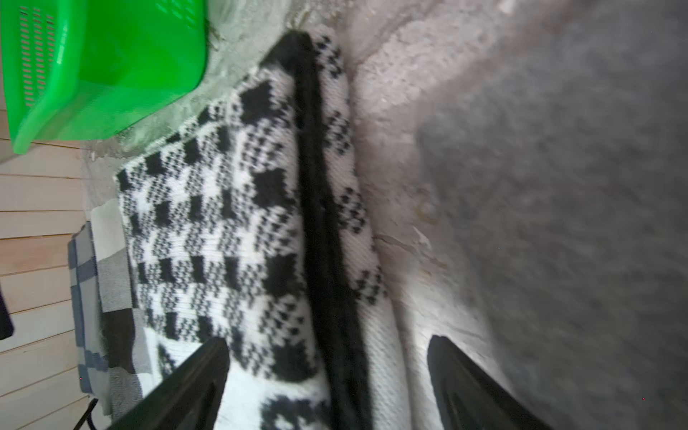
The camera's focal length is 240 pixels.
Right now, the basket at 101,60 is 232 mm from the gripper tips.
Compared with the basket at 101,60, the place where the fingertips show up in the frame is lower.
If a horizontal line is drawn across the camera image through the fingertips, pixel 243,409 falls below it.
